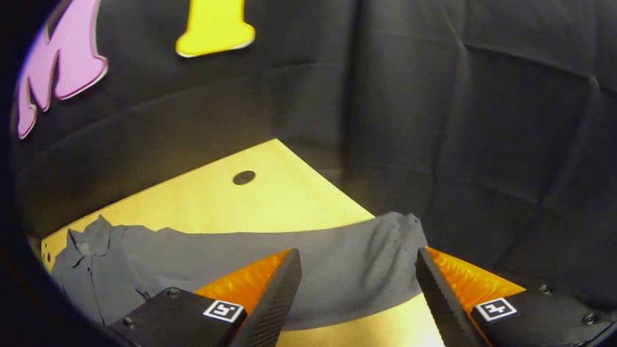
Of the surface at 155,171 and the surface at 467,115, the one farther from the camera is the surface at 155,171.
The real-world distance between the surface at 327,100 and the surface at 396,9 is approximately 0.31 m.
The z-distance from the camera to the surface at 494,250 is 0.49 m.
Along the camera's viewing axis, the surface at 327,100 is 0.56 m out.
The estimated distance from the surface at 494,250 to the surface at 467,115 is 0.46 m.
The camera's distance to the surface at 242,178 comes out to 0.45 m.
